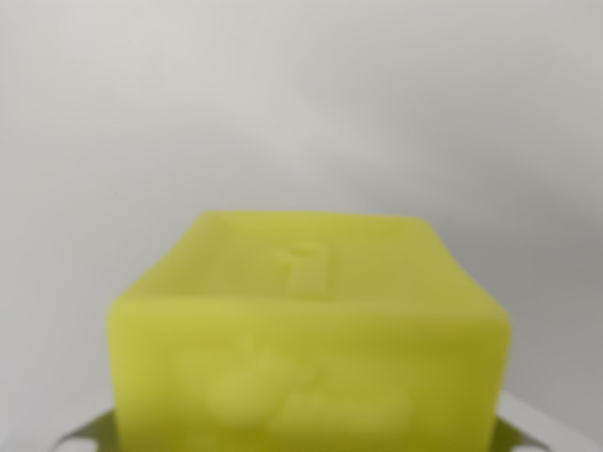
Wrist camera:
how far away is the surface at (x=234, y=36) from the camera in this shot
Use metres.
0.217 m
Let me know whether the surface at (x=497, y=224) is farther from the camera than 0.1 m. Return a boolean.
true
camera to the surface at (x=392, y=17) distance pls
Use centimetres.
21.3 cm
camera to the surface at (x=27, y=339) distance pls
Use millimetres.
259 mm
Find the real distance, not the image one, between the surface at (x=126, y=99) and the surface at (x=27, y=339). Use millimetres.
142 mm
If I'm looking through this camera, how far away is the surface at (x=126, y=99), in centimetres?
22.5 cm
